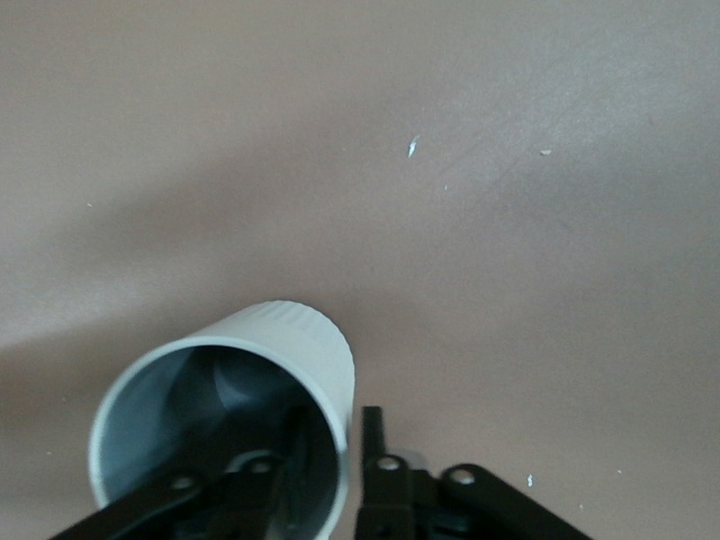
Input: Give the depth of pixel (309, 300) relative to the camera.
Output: 222 mm
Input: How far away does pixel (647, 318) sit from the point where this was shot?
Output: 214 mm
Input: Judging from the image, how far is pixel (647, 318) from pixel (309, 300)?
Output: 169 mm
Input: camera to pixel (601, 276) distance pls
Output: 214 mm
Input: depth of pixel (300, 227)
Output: 218 mm
